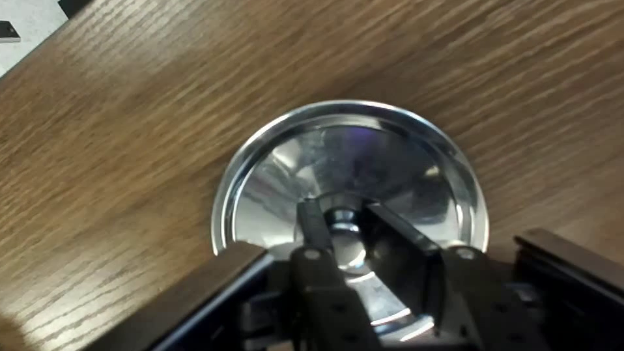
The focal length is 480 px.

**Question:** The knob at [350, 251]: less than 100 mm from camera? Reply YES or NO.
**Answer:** NO.

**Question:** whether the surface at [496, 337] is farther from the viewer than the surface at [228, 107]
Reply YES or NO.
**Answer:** NO.

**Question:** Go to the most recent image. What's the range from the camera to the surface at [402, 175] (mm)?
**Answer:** About 174 mm.

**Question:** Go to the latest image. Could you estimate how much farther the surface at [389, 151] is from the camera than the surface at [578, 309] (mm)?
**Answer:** About 63 mm.

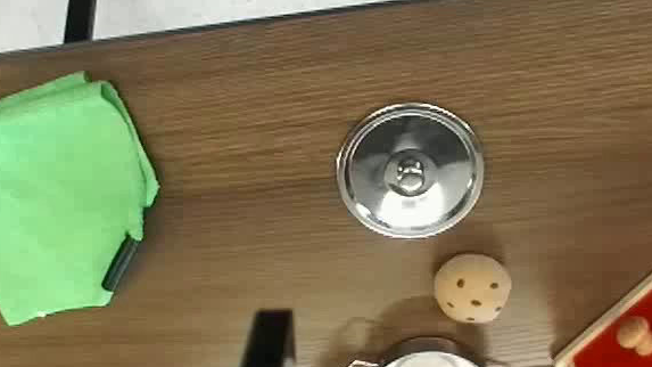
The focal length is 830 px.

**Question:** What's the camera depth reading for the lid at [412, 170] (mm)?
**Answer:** About 554 mm.

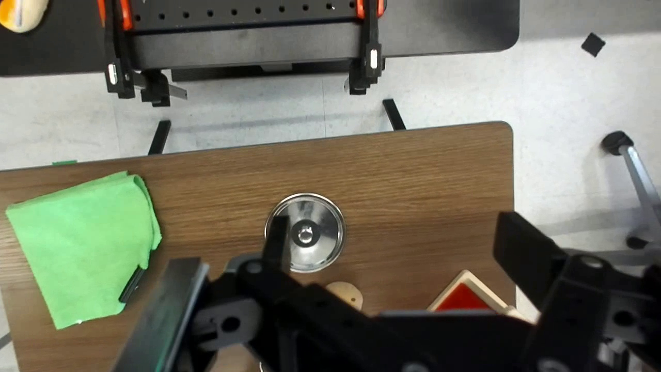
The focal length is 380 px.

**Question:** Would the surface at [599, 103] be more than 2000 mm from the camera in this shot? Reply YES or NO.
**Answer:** NO.

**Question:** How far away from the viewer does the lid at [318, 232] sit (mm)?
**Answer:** About 461 mm.

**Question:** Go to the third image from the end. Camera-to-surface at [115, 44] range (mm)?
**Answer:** About 167 mm.

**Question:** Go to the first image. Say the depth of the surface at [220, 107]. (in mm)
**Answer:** About 172 mm.

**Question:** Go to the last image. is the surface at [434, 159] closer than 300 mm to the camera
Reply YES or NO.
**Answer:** NO.

